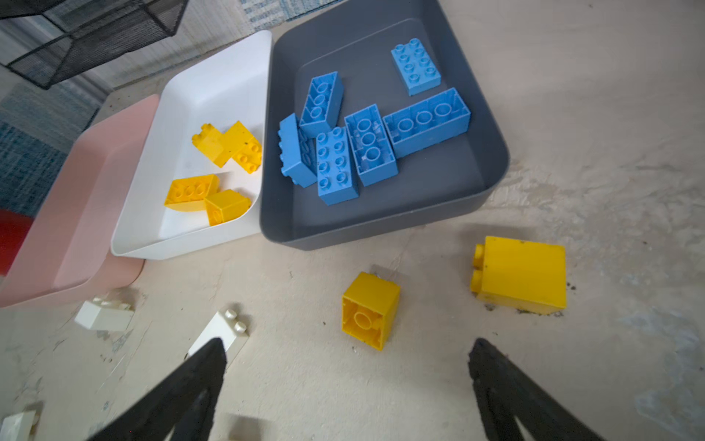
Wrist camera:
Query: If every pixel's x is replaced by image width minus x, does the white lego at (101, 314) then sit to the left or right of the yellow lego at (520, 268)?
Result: Right.
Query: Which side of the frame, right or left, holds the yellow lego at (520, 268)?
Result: Right.
